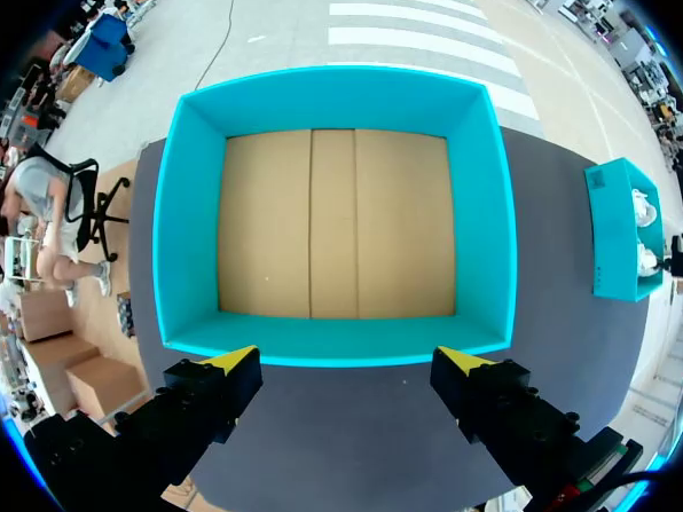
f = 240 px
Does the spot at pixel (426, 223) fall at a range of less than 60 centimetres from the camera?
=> yep
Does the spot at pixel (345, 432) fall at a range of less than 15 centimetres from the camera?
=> nope
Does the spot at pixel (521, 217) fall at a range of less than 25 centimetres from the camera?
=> nope
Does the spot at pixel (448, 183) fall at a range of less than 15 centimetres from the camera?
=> nope
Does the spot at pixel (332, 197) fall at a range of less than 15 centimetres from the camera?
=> nope
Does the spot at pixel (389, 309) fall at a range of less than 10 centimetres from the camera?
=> nope
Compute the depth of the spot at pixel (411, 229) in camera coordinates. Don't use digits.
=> thirty-three centimetres
